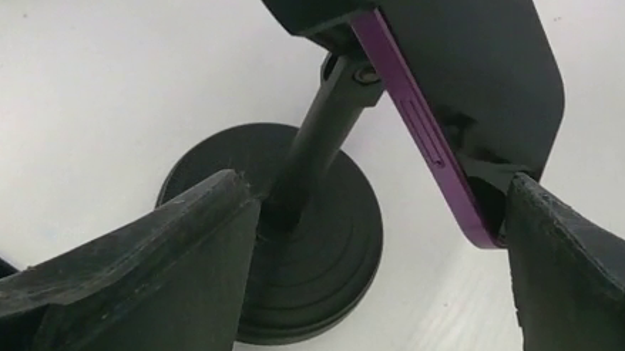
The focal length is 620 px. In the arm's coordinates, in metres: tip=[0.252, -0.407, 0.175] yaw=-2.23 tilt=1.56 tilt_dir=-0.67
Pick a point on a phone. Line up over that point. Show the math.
Phone: pixel (452, 37)
Going straight down, the gripper lands at: (376, 183)
Offset right in the picture: about 0.006 m
Offset up in the picture: about 0.020 m
Picture right, in the arm's axes = (cos(yaw), sin(yaw)) = (cos(-2.23), sin(-2.23)) = (-0.612, -0.790)
Picture up, in the arm's axes = (-sin(yaw), cos(yaw)) = (0.790, -0.612)
Move = offset right * picture right + offset up * picture up = 0.006 * (-0.612, -0.790) + 0.020 * (0.790, -0.612) = (0.012, -0.017) m
Goal = tip + move = (0.252, -0.407) + (0.012, -0.017) = (0.264, -0.424) m
Distance to move = sqrt(0.012^2 + (-0.017)^2) = 0.021 m
Lined up before moving (within 0.02 m)? 0.021 >= 0.02, so no
